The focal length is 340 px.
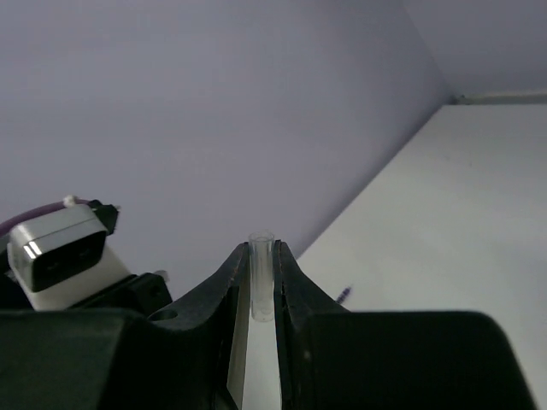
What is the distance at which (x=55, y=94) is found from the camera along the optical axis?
515 millimetres

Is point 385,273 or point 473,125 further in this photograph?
point 473,125

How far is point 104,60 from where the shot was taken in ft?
1.714

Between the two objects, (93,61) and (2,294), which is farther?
(93,61)

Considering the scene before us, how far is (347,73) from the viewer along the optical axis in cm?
64.3

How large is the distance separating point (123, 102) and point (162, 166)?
12.0 cm

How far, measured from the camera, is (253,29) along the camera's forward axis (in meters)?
0.574

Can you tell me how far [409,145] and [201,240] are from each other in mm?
466

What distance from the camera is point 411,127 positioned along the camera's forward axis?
71.6cm

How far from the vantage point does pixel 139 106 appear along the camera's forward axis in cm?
55.7

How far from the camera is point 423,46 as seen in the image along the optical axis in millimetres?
671

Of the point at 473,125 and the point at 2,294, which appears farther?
the point at 473,125

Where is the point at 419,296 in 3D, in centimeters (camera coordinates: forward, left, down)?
(44.2, -19.0, 11.8)

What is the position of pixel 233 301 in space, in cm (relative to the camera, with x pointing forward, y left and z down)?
(8.8, 1.1, 2.4)

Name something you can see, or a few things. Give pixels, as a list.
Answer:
- small clear tube-shaped cap (261, 282)

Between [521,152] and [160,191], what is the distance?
58.0cm

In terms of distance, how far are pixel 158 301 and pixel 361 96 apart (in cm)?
58.0

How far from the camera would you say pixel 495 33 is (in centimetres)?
53.1
